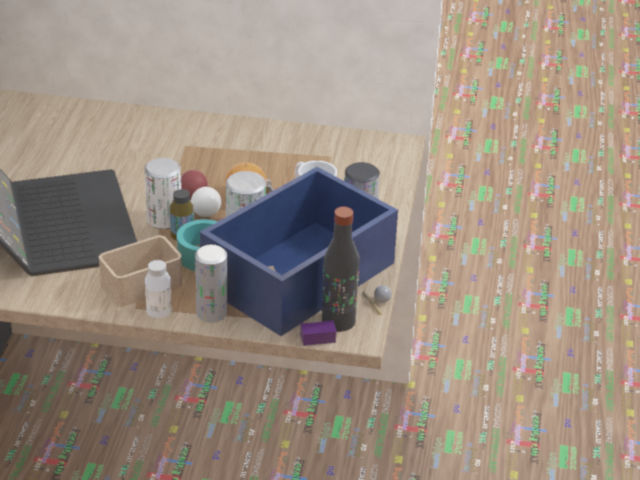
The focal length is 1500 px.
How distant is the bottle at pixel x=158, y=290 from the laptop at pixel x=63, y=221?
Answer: 0.34 m
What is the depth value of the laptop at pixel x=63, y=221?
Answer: 2.82 m
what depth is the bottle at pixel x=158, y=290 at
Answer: 2.58 m
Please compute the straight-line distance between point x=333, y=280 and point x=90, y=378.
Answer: 1.15 m
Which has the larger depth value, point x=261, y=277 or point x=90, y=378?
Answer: Point x=90, y=378
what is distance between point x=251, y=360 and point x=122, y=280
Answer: 1.00 m
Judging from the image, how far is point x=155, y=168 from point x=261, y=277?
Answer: 0.36 m
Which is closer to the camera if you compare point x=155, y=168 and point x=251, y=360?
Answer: Point x=155, y=168
